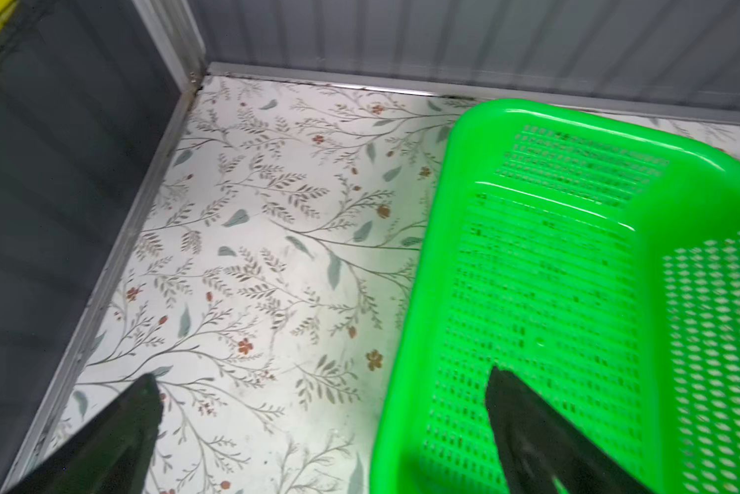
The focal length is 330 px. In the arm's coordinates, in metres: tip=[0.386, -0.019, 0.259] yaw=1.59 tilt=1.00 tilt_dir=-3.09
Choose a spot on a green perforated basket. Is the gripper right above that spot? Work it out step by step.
Green perforated basket: at (610, 271)
Spot straight below the gripper: (334, 405)
Gap right in the picture ≈ 0.285 m
Gap up in the picture ≈ 0.110 m
Picture right, in the arm's axes = (cos(yaw), sin(yaw)) = (cos(1.59), sin(1.59)) = (-0.019, 1.000)
Picture up, in the arm's axes = (-sin(yaw), cos(yaw)) = (-1.000, -0.019)
Move = gap right · picture right + gap up · picture up = 0.285 · (-0.019, 1.000) + 0.110 · (-1.000, -0.019) = (-0.115, 0.283) m
Target = tip + move = (0.386, -0.019) + (-0.115, 0.283) = (0.271, 0.264) m
Length of the move = √((-0.115)² + 0.283²) = 0.305 m
Lined up (within 0.02 m)? 0.305 ≥ 0.02, so no
